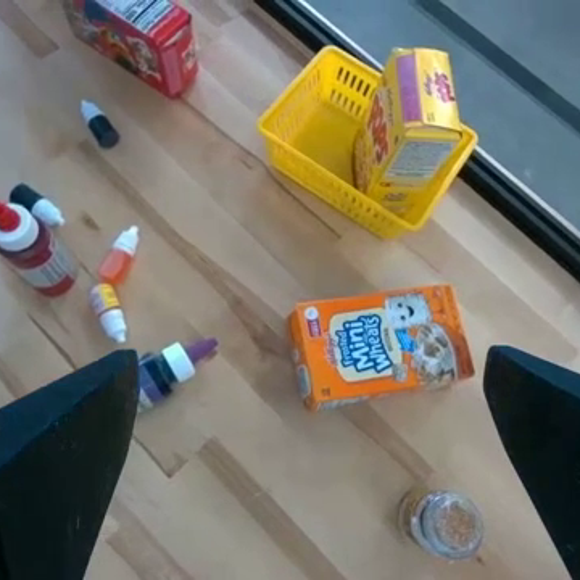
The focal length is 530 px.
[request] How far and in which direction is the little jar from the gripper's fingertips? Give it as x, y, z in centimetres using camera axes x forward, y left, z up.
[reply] (21.8, -9.3, -12.9)
